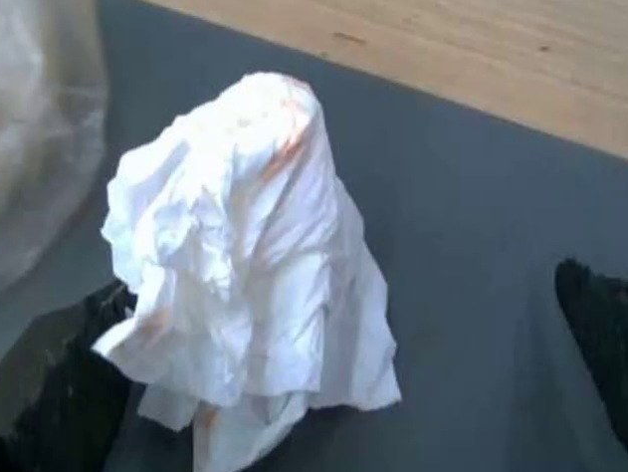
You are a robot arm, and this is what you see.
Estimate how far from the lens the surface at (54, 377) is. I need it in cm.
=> 7.9 cm.
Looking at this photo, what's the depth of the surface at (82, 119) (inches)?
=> Somewhere near 4.9 in.
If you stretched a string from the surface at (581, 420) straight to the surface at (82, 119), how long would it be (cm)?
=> 12.9 cm or so.
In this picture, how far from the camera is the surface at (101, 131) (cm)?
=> It's roughly 13.1 cm from the lens.
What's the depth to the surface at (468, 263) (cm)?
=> 11.9 cm, roughly.
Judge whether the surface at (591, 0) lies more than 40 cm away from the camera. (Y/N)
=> N.
